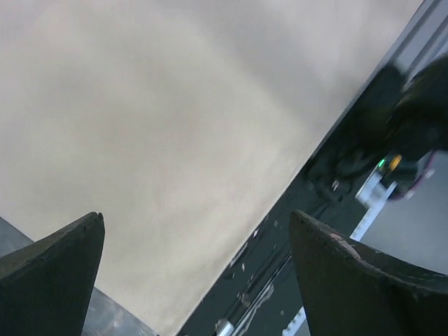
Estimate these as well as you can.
Relative to the jaws, the side-to-side position of the beige cloth at x=144, y=111 is 53 millimeters left.
Measured along the approach axis, the fingertips are short of the beige cloth at x=144, y=111 by 182 millimeters.
